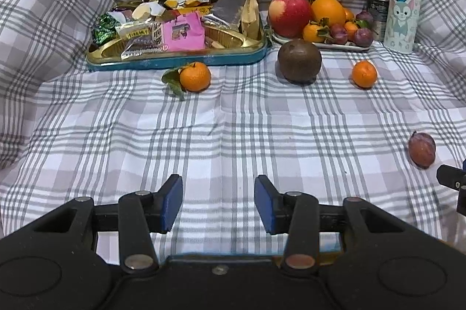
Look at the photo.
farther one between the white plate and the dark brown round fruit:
the white plate
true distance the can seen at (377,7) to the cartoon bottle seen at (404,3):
0.07 m
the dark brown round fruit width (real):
0.06 m
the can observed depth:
0.45 m
